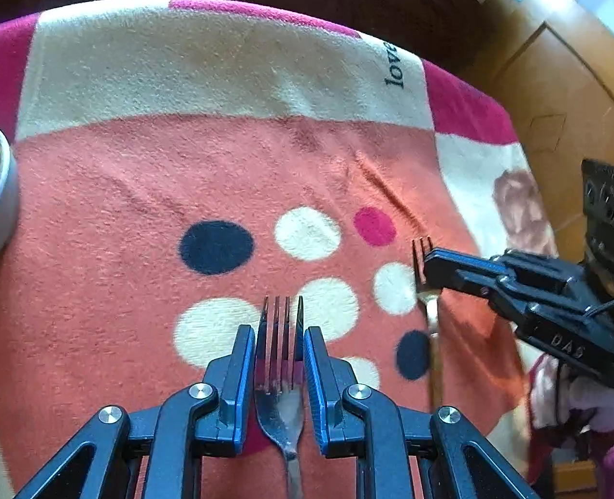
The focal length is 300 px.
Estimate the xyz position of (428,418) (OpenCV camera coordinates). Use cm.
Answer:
(3.7, 4.8, 7.2)

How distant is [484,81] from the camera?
32.42 inches

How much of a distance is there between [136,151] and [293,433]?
16.2 centimetres

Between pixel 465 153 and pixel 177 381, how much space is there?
33.6cm

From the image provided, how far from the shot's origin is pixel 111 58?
12.7 centimetres

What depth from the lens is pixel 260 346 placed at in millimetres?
117

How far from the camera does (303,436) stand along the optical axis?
11.4cm

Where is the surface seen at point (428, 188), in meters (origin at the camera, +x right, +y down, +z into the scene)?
(0.103, -0.052, 0.236)

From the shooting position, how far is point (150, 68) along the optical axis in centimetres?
14.2

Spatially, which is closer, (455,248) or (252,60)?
(252,60)

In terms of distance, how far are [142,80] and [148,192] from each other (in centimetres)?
7.9

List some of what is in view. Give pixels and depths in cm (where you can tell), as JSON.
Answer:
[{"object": "metal fork", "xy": [280, 385], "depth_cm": 11.7}, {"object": "dotted blanket", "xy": [194, 167], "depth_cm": 14.9}, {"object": "wooden door", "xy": [571, 95]}]

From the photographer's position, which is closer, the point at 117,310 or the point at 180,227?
the point at 117,310

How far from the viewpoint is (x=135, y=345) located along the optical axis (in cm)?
10.2

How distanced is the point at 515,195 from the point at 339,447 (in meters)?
0.396

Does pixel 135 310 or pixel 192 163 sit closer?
pixel 135 310

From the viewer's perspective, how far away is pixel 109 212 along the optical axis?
120 mm

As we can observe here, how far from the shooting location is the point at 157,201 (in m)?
0.133
